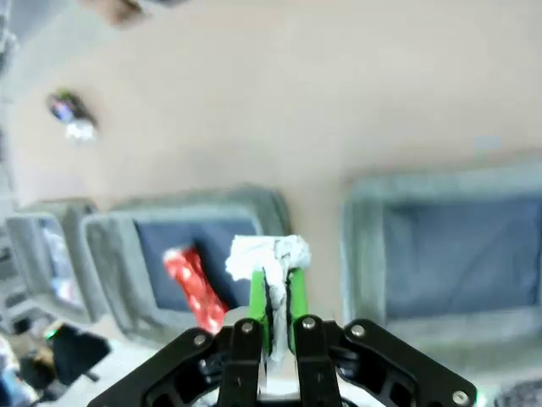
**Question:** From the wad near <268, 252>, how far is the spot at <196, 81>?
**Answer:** 12 inches.

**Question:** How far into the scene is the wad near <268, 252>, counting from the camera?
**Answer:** 6 inches.

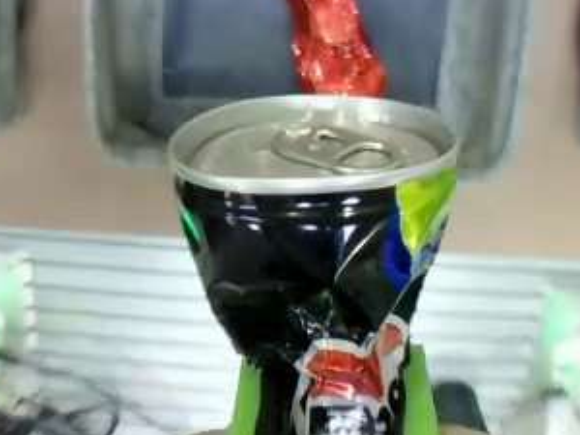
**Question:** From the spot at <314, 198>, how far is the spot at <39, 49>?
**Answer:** 18 inches.

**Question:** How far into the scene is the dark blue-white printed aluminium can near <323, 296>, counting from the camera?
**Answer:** 5 inches.

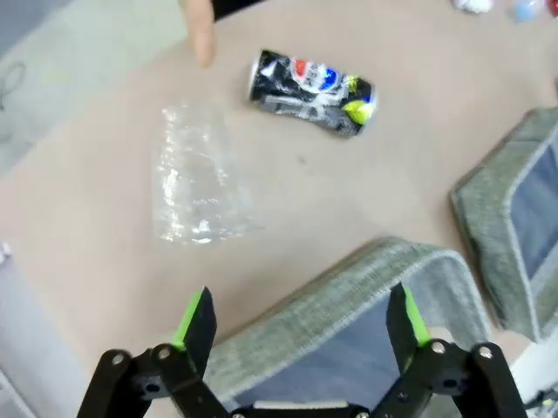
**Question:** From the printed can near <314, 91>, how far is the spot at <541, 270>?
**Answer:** 16 inches.

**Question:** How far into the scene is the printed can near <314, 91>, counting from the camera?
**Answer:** 10 inches.

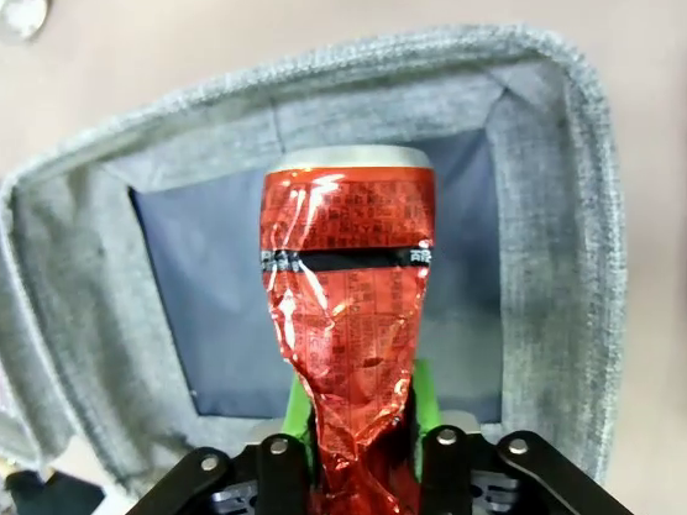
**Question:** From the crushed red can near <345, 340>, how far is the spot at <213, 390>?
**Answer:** 8 inches.

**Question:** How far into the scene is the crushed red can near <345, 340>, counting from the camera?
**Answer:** 4 inches.

